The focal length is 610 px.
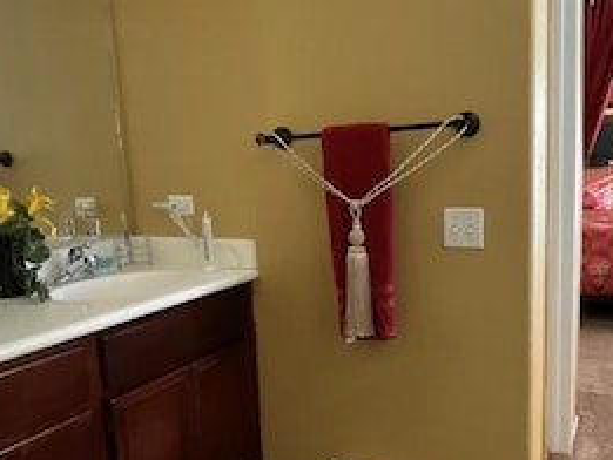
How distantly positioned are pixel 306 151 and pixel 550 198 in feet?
3.26

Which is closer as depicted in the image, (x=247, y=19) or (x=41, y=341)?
(x=41, y=341)

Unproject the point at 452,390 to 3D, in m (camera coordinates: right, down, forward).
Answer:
(0.45, 0.50, 1.83)

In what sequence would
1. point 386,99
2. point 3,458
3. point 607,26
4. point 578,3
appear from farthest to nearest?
point 607,26 > point 578,3 > point 386,99 > point 3,458

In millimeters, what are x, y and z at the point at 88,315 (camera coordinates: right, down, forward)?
(-564, 231, 1655)

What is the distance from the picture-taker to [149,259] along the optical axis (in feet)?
7.86

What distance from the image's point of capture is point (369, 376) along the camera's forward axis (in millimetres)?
1975

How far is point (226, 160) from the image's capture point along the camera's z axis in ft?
7.11

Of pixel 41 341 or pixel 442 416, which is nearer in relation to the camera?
pixel 41 341

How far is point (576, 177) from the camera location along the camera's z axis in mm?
2424

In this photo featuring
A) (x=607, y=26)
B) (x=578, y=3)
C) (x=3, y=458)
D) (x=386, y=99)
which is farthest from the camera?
(x=607, y=26)

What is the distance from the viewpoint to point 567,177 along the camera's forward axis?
2.39 meters

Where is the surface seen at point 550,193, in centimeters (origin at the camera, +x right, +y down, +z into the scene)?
(94, -13, 230)

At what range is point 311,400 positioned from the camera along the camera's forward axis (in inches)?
83.0

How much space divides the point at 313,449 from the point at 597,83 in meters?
2.24

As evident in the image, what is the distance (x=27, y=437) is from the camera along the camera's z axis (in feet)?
4.86

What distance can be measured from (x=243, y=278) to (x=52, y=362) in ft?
2.35

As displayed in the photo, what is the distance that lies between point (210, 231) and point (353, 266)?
65cm

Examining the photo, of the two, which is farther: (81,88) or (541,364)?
(81,88)

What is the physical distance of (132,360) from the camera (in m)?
1.74

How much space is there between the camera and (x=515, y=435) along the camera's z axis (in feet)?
5.70

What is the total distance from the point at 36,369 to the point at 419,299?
1.05 meters

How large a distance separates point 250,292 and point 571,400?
1.46m
